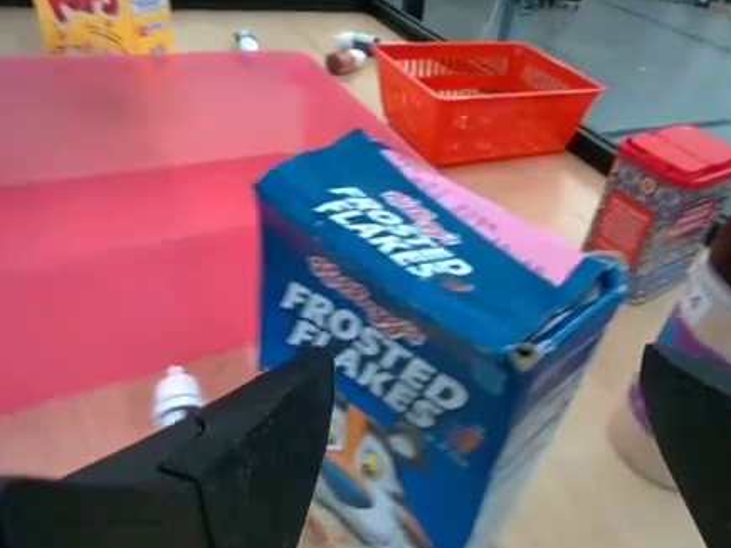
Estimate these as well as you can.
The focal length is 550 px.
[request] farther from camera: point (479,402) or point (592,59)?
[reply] point (592,59)
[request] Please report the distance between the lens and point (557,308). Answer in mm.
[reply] about 97 millimeters
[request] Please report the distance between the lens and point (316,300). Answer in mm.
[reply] about 120 millimeters
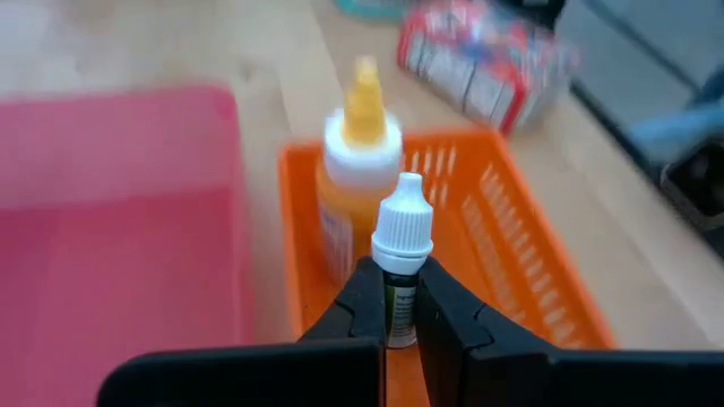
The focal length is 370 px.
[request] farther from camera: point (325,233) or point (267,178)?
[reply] point (267,178)
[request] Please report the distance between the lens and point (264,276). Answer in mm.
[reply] about 197 millimeters
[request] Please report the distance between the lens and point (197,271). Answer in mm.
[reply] about 196 millimeters
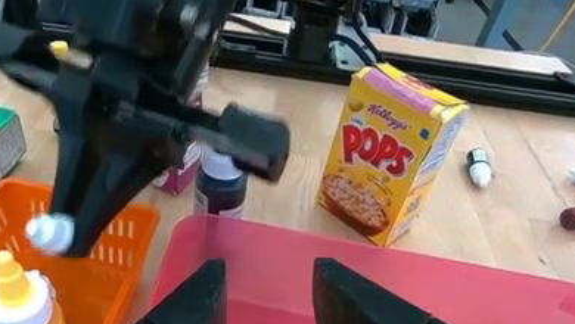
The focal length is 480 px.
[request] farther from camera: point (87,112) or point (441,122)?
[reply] point (441,122)
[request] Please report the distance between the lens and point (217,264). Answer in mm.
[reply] about 100 millimeters
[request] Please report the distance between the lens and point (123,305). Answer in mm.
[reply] about 247 millimeters
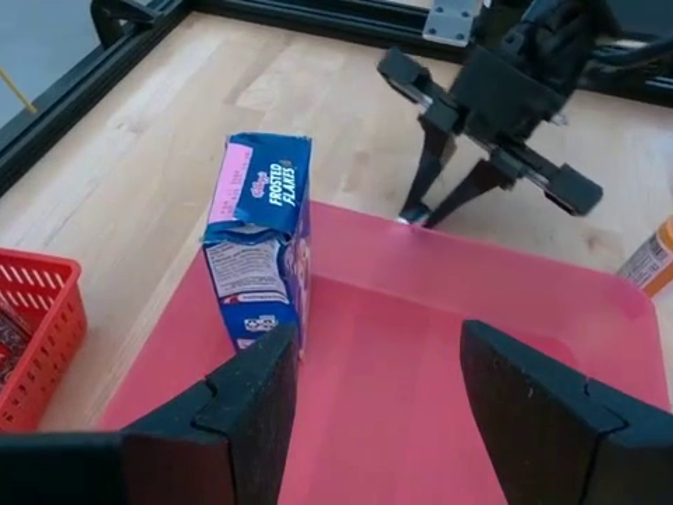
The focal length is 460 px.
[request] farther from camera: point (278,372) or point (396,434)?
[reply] point (396,434)
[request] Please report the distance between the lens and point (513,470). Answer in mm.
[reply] about 81 millimeters
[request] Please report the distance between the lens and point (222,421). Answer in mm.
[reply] about 61 millimeters
